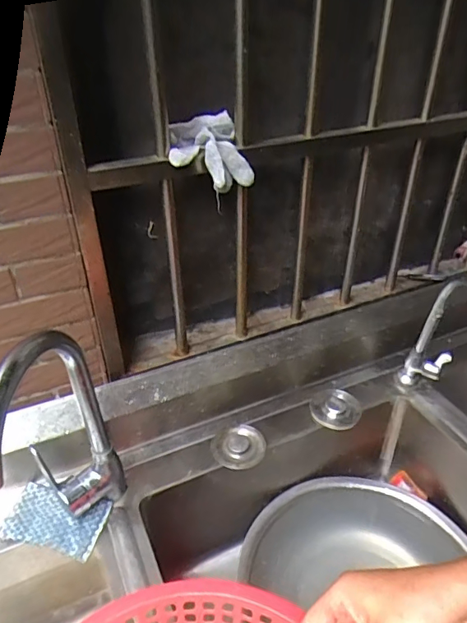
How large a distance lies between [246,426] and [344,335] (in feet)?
0.746

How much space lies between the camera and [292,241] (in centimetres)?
80.9

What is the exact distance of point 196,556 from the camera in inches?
31.70

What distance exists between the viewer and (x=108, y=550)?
617 millimetres

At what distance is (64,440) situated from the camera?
2.203ft

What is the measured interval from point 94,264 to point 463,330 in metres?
0.718

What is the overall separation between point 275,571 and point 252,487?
14.0cm

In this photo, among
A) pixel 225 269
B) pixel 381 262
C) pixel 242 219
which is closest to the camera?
pixel 242 219

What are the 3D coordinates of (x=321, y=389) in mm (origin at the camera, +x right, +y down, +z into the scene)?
(160, 141, 846)

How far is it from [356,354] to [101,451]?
18.28 inches

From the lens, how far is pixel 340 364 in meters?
0.831

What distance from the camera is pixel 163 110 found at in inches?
20.92

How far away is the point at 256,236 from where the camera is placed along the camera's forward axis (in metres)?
0.782

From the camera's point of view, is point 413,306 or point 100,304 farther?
point 413,306

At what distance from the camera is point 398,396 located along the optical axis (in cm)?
82.1

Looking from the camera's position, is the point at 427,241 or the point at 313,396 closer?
the point at 313,396

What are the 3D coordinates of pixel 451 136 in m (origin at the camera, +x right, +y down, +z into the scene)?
(0.358, -0.286, 0.764)

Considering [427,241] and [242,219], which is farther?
[427,241]

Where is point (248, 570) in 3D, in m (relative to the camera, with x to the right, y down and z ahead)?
(0.024, 0.414, 0.744)

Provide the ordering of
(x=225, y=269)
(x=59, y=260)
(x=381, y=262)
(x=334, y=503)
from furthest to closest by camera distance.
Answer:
(x=381, y=262) → (x=334, y=503) → (x=225, y=269) → (x=59, y=260)

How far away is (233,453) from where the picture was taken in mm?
710

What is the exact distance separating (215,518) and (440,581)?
0.509 metres

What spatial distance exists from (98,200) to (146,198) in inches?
2.90
